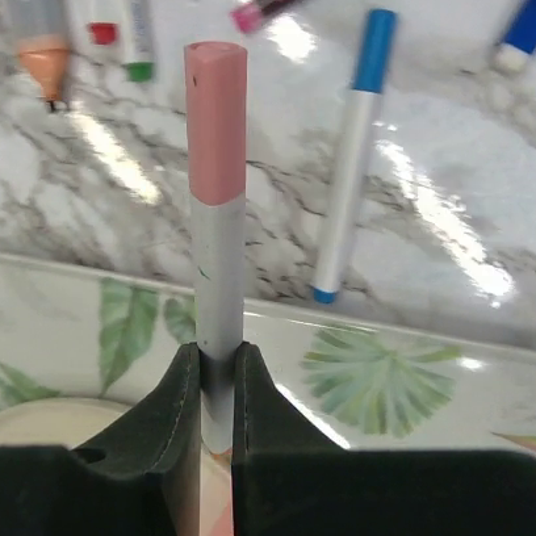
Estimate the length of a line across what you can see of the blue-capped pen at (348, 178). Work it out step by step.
True size ≈ 12.2 cm
Edges: (324, 302), (383, 10)
Apparent size = √((383 - 324)² + (302 - 10)²) = 298 px
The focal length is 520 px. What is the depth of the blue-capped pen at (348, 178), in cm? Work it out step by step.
Distance from the camera = focal length × true size / apparent size = 520 × 12.2 / 298 = 21.3 cm
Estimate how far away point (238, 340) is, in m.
0.14
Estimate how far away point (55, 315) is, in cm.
26.8
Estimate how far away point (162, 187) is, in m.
0.24
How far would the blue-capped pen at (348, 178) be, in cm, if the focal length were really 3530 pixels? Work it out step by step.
Distance from the camera = focal length × true size / apparent size = 3530 × 12.2 / 298 = 144.5 cm
